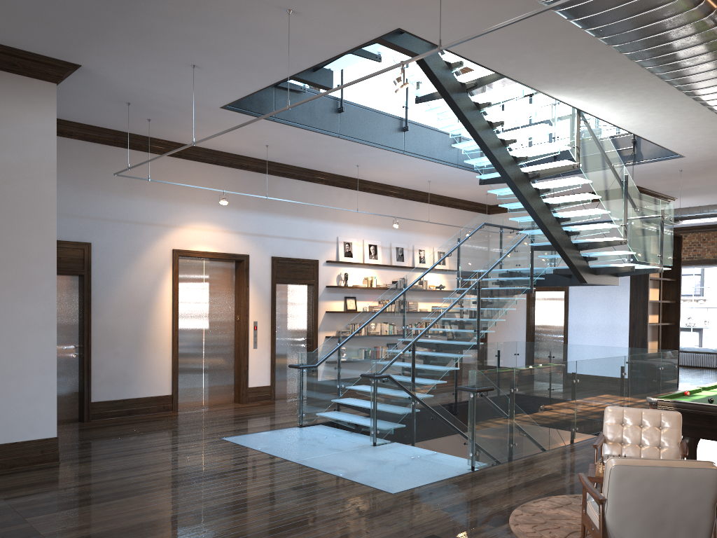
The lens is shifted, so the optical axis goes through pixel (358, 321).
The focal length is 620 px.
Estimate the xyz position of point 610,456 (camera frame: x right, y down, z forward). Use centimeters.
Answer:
(236, 126, 581)

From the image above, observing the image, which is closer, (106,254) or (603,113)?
(603,113)

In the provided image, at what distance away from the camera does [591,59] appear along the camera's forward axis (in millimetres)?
6484

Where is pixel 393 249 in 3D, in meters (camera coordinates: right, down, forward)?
(0.76, -1.61, 13.65)

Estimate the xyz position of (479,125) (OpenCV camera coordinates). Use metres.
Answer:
(1.56, -2.53, 7.99)

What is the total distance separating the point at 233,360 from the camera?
1137 centimetres

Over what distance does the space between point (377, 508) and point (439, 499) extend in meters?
0.65

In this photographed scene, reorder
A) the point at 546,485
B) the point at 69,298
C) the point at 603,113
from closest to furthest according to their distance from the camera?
the point at 546,485, the point at 603,113, the point at 69,298

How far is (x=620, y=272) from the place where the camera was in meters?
9.90

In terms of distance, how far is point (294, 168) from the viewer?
1164 cm

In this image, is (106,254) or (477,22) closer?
(477,22)

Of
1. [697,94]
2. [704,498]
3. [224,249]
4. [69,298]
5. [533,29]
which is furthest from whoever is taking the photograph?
[224,249]

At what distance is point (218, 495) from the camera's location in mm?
5826

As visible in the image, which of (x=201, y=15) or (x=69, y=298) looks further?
(x=69, y=298)

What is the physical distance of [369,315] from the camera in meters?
10.0

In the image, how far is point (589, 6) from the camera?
3.87 m

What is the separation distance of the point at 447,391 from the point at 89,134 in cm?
733

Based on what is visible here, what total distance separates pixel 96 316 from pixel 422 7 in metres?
6.60

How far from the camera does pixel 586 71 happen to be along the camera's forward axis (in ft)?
22.3

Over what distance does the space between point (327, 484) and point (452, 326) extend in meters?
3.68

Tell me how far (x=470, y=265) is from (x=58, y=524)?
28.2 feet

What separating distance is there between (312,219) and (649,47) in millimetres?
8248

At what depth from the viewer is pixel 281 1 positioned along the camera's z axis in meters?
5.32
